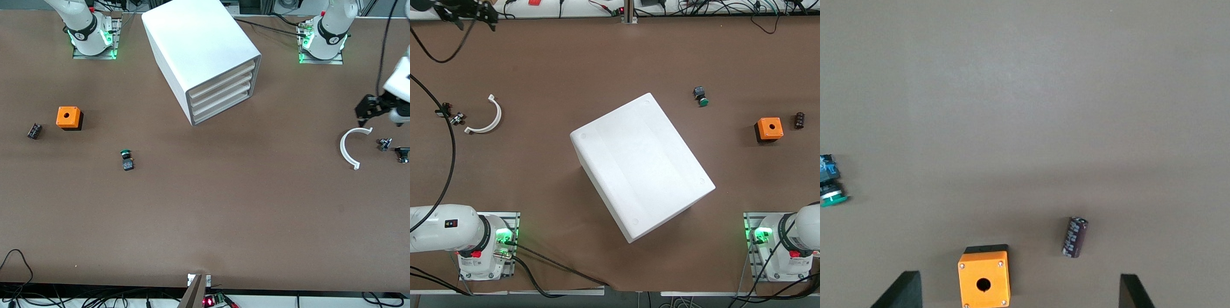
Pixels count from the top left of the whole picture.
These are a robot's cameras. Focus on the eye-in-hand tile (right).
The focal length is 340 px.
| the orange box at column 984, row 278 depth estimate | 52.6 cm |
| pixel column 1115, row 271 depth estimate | 57.5 cm |
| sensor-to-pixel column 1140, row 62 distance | 53.3 cm |
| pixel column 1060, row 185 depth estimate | 55.9 cm |
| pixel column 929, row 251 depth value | 57.7 cm |
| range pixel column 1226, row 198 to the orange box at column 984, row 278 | 42.5 cm |
